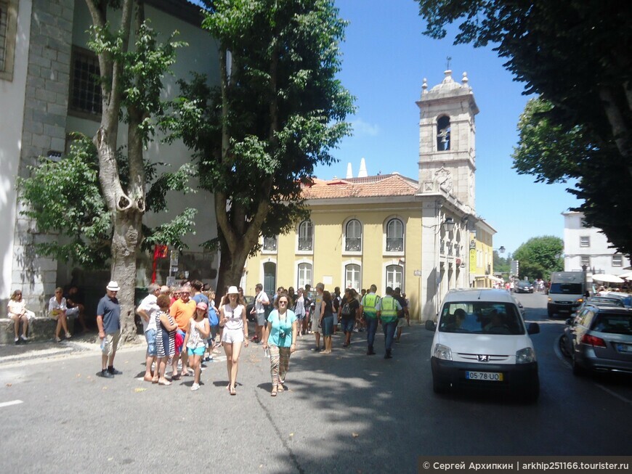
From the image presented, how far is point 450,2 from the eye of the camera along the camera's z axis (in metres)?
10.2

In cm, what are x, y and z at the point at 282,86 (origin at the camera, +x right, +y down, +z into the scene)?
(-104, -463, 1473)

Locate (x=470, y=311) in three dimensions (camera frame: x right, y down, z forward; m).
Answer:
(2.76, 1.32, 8.55)

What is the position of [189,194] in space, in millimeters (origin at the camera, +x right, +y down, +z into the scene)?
(-4514, -1500, 17047)

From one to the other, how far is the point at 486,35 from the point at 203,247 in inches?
461

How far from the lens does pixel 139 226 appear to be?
12.9m

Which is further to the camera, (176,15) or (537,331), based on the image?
(176,15)

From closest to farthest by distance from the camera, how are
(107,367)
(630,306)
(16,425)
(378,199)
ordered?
(16,425) < (107,367) < (630,306) < (378,199)

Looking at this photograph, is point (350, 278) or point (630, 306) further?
point (350, 278)

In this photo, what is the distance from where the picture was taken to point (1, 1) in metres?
12.1

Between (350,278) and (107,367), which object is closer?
(107,367)

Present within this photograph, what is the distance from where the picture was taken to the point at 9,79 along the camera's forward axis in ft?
39.5

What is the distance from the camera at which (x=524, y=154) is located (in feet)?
74.7

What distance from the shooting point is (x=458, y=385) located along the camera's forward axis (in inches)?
297

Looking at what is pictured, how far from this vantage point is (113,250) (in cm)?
1245

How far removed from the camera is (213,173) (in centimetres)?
1438

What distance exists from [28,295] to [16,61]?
5993 mm

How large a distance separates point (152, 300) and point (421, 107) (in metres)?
39.1

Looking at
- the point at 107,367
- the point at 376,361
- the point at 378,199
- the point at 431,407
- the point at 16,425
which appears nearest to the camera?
the point at 16,425

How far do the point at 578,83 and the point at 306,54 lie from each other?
26.5 feet

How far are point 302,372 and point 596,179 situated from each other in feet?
24.0

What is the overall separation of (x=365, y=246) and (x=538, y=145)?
34.4 ft

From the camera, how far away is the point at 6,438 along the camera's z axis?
17.9 ft
